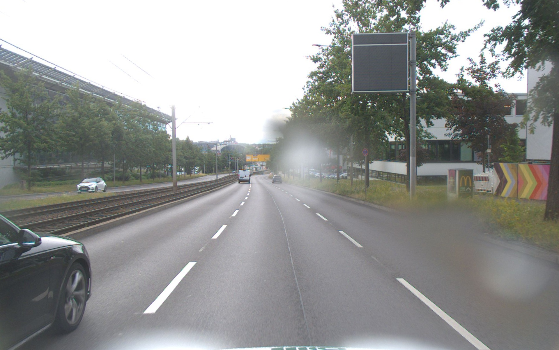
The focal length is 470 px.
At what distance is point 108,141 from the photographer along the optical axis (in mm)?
61933

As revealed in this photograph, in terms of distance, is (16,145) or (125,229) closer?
(125,229)

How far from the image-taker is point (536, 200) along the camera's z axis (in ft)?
42.8

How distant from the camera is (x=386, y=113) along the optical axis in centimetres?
2802

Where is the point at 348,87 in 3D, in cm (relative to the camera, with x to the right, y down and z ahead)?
(329, -415, 2417)

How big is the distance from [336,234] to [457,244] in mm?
2986

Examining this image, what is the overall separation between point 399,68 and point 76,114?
4857 cm

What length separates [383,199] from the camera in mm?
23325

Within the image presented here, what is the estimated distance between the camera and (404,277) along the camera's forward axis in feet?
23.2

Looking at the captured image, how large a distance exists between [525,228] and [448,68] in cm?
1396

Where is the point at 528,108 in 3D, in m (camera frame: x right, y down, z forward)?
(5.88, -1.47, 11.30)

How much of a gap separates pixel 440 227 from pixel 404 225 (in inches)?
41.2

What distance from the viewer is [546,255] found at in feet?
29.5

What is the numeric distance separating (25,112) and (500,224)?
4772 centimetres

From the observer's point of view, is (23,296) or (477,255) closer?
(23,296)

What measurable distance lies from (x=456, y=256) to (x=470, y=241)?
2456 mm

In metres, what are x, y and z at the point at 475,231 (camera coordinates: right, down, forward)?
(4.90, 1.45, 12.04)

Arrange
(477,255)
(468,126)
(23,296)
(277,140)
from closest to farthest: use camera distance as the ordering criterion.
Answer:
1. (23,296)
2. (477,255)
3. (468,126)
4. (277,140)

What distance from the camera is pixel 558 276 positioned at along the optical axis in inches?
289

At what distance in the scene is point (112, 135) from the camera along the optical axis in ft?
221

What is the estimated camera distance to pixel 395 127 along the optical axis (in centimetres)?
3196

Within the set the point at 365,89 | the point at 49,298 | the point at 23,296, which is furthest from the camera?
the point at 365,89

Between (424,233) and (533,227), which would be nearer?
(533,227)
